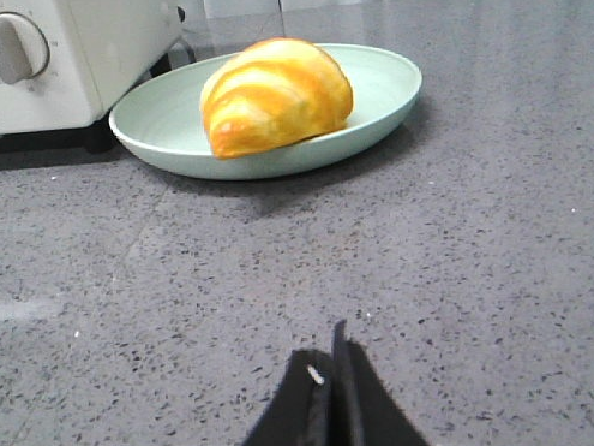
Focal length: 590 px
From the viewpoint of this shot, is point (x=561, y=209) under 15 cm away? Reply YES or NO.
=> NO
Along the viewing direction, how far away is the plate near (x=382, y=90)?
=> about 39.9 cm
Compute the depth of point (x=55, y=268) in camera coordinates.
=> about 28.2 cm
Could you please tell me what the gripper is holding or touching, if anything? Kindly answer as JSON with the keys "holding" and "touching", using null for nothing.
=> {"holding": null, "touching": null}
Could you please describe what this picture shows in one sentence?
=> A yellow-orange, ridged object that looks like a croissant or bread roll sits on a pale green plate on a speckled grey countertop, beside a white appliance with a knob, with a dark gripper at the bottom edge.
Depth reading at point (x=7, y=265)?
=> about 29.1 cm
